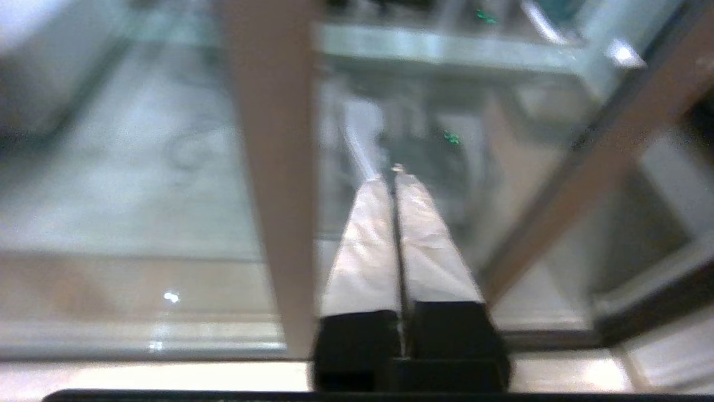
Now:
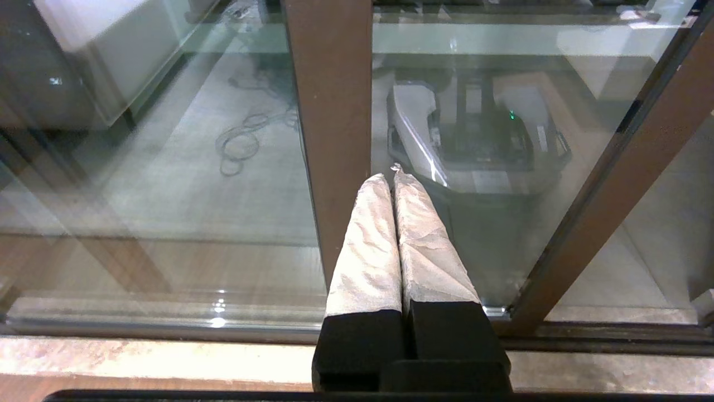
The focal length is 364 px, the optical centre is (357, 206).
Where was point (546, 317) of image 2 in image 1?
hidden
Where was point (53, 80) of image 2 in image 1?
out of view
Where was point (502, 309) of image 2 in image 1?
hidden
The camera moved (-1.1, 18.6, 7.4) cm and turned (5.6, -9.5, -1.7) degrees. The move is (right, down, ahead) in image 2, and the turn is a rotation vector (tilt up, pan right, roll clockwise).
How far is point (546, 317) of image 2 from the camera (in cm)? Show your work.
In image 1: hidden, so can't triangulate
Depth by eye ~ 97.8 cm
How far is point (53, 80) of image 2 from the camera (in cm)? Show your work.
In image 1: out of view, so can't triangulate
Depth by eye ~ 45.7 cm
